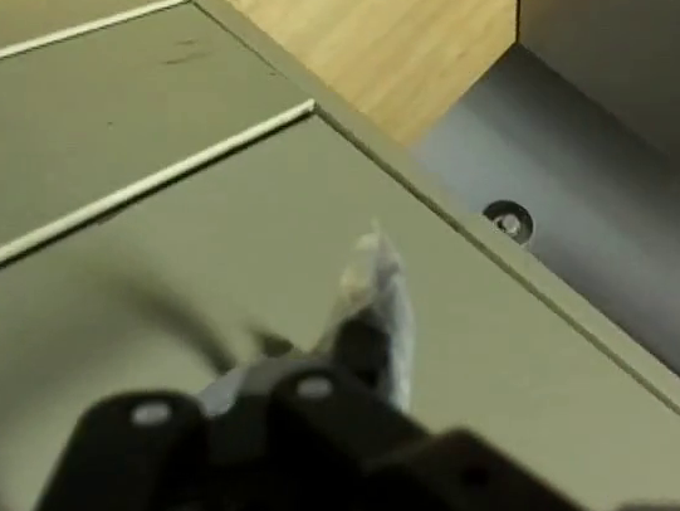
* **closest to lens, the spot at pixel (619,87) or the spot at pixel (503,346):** the spot at pixel (503,346)
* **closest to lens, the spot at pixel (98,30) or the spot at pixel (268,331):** the spot at pixel (268,331)
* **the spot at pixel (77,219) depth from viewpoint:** 370 millimeters
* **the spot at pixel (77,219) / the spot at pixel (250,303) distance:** 73 millimeters
